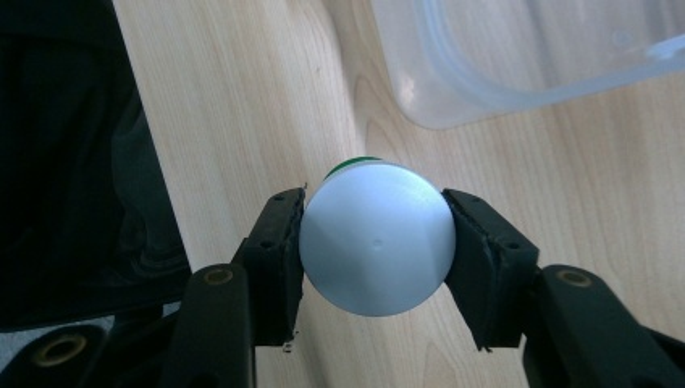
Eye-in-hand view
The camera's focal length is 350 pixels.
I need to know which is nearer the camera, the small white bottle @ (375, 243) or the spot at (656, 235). The small white bottle @ (375, 243).
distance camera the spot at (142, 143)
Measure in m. 0.282 m.
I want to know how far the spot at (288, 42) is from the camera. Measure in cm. 21.5 cm.
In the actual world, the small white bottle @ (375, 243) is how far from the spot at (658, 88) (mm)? 251 mm.
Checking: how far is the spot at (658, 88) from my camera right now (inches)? 8.8 in.
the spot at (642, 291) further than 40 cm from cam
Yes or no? No.
